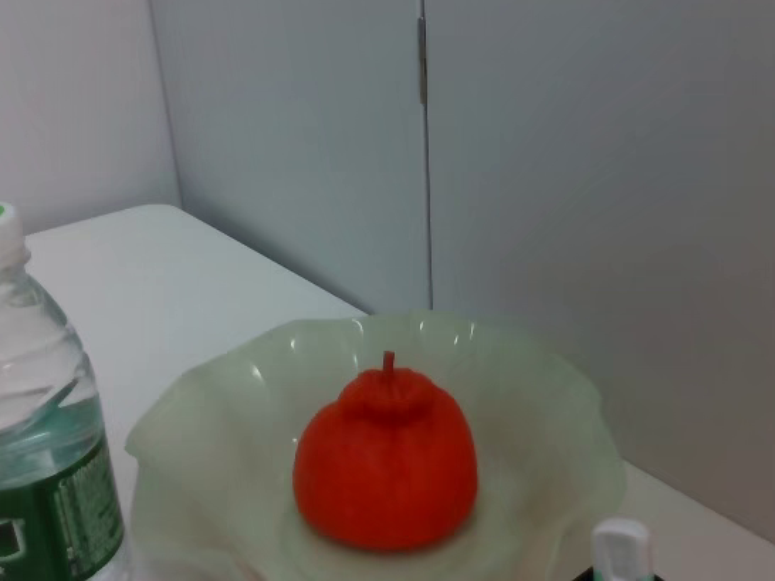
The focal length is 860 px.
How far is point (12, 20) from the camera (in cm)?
72.0
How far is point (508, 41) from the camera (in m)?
0.426
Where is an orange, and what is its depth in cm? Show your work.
Pixel: (383, 458)
Endpoints: (321, 534), (458, 404)
Apparent size = sqrt((458 - 321)^2 + (534 - 404)^2) = 189 px
True size: about 8.5 cm
Distance = focal length * true size / apparent size = 860 * 8.5 / 189 = 38.7 cm
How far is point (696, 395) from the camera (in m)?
0.396
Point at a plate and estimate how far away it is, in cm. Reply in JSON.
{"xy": [579, 429], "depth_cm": 40.1}
